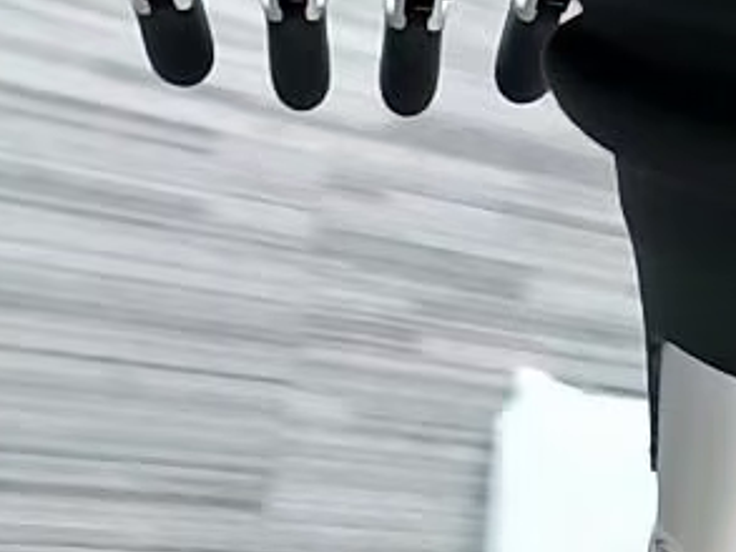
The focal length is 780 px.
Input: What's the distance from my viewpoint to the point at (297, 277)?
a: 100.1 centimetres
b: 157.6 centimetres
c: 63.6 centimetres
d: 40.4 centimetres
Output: c
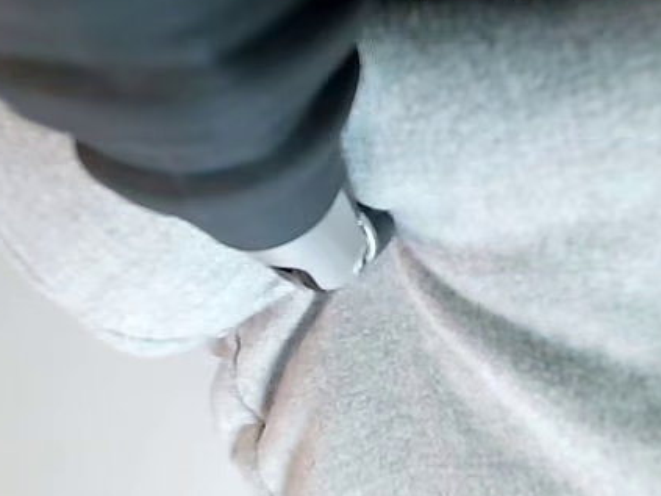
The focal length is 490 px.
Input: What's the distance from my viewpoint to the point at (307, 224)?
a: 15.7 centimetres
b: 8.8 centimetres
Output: b
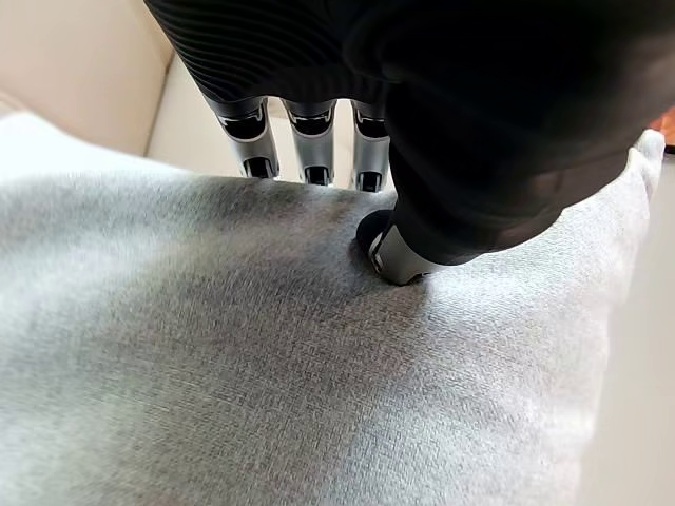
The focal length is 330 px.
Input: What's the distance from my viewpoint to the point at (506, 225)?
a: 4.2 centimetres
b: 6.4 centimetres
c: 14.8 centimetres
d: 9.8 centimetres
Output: b
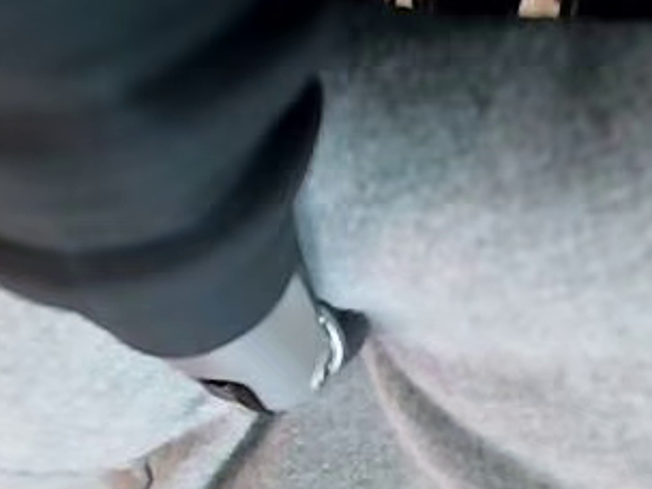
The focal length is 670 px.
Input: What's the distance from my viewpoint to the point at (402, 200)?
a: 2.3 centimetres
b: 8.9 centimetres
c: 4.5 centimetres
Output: b
